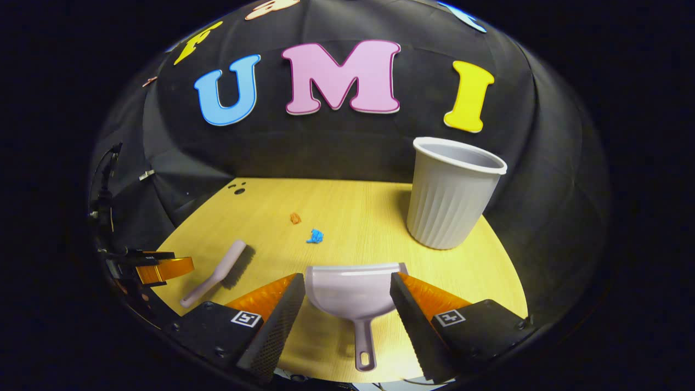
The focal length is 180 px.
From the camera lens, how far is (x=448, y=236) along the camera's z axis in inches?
13.93

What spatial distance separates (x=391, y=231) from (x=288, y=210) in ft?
1.082

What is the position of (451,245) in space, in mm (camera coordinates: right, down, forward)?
(261, 140, 367)

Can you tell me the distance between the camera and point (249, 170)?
2.266 feet

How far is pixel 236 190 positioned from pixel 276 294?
0.740 metres

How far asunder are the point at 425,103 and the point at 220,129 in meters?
0.784

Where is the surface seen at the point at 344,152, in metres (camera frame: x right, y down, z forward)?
(-0.010, -0.177, 0.622)

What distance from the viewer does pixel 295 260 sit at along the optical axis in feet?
1.201

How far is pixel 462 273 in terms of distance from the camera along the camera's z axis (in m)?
0.303

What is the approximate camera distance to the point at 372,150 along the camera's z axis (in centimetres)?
61.0

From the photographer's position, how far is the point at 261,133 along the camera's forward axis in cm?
57.5

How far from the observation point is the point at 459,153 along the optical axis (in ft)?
1.401

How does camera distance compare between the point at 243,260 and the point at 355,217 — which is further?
the point at 355,217

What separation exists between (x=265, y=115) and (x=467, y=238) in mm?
804

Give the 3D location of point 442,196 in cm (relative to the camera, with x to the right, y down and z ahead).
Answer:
(19.4, 0.1, 32.3)

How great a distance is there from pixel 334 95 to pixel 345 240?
1.631 feet

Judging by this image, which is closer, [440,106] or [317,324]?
[317,324]

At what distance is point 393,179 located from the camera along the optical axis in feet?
2.243

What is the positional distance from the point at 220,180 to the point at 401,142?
0.828m

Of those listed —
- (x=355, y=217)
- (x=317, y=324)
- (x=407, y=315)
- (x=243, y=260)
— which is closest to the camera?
(x=407, y=315)

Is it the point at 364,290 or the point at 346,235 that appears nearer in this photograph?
the point at 364,290

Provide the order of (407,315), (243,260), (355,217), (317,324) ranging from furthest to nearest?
(355,217) > (243,260) > (317,324) > (407,315)

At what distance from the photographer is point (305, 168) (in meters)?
0.675
